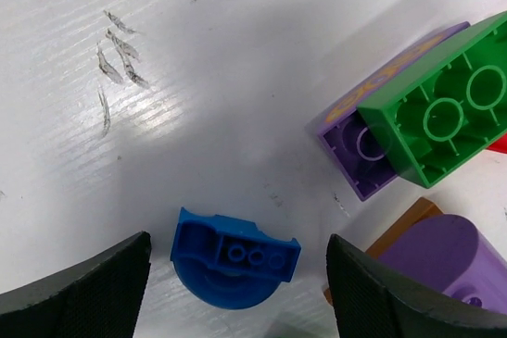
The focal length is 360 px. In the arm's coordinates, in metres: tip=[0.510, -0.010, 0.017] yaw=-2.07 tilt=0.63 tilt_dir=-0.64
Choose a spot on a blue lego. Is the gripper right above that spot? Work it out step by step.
Blue lego: pixel (228, 263)
Going straight down, the gripper lands at: (236, 239)
Offset right in the image: about -0.003 m
Offset up in the image: about -0.005 m
Image right, in the arm's axes = (cos(yaw), sin(yaw)) = (cos(-2.07), sin(-2.07)) = (-0.479, -0.878)
Image up, in the arm's axes = (-sin(yaw), cos(yaw)) = (0.878, -0.479)
Move = offset right * image right + offset up * image up = -0.003 * (-0.479, -0.878) + (-0.005) * (0.878, -0.479) = (-0.003, 0.005) m
New position = tip + move = (0.510, -0.010) + (-0.003, 0.005) = (0.507, -0.005) m
Length of the move = sqrt((-0.003)^2 + 0.005^2) = 0.006 m
Lined up (within 0.02 m)? 0.006 < 0.02, so yes
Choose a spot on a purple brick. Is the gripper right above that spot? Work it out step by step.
Purple brick: pixel (343, 133)
Going straight down, the gripper lands at: (236, 239)
Offset right in the image: about 0.037 m
Offset up in the image: about 0.044 m
Image right, in the arm's axes = (cos(yaw), sin(yaw)) = (cos(-2.07), sin(-2.07)) = (-0.479, -0.878)
Image up, in the arm's axes = (-sin(yaw), cos(yaw)) = (0.878, -0.479)
Move = offset right * image right + offset up * image up = 0.037 * (-0.479, -0.878) + 0.044 * (0.878, -0.479) = (0.021, -0.054) m
New position = tip + move = (0.510, -0.010) + (0.021, -0.054) = (0.531, -0.064) m
Length of the move = sqrt(0.021^2 + (-0.054)^2) = 0.058 m
Lined up (within 0.02 m)? 0.058 >= 0.02, so no
